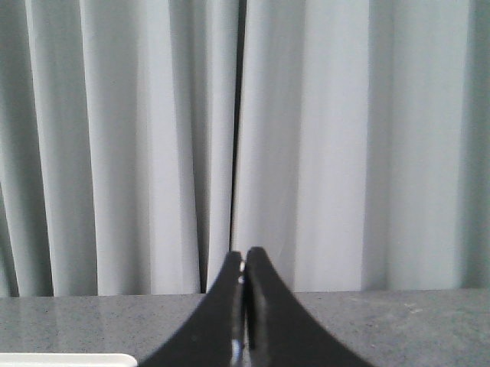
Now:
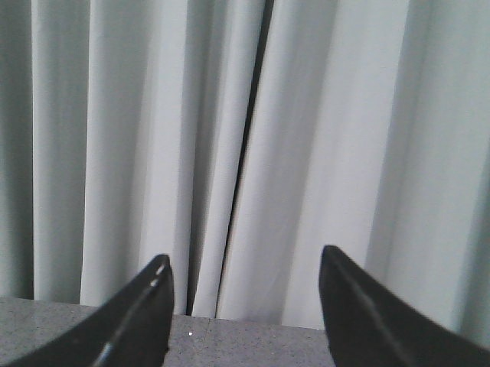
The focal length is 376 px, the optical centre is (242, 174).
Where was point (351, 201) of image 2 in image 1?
[343, 164]
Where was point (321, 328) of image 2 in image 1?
[333, 291]
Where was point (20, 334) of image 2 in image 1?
[44, 323]
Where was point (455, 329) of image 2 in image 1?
[462, 277]
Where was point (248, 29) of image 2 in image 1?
[227, 14]
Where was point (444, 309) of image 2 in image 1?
[448, 257]
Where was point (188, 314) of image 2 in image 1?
[203, 293]
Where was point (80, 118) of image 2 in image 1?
[80, 118]
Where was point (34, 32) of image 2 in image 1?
[31, 41]
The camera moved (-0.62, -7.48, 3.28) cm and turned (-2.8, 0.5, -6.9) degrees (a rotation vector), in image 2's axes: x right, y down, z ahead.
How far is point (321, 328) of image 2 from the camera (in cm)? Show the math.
Same point in image 1: (333, 291)
Lens distortion: small
With the camera's turn undone = (333, 291) rotated by (2.8, -0.5, 6.9) degrees = (315, 281)
Shift in y = 281 - 328 = -47 px
Pixels from centre = 281 - 174 = 107 px
Depth = (focal length * move down - pixels from centre * move ahead) / shift = (376 * (-7.48) - 107 * 3.28) / (-47) = (-2812.48 - 350.96) / (-47) = -3163.44 / (-47) = 67.3 cm
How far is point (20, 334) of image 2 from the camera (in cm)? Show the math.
Same point in image 1: (44, 323)
Lens distortion: small
With the camera's turn undone = (44, 323) rotated by (2.8, -0.5, 6.9) degrees = (28, 278)
Shift in y = 278 - 334 = -56 px
Pixels from centre = 278 - 174 = 104 px
Depth = (focal length * move down - pixels from centre * move ahead) / shift = (376 * (-7.48) - 104 * 3.28) / (-56) = (-2812.48 - 341.12) / (-56) = -3153.6 / (-56) = 56.3 cm
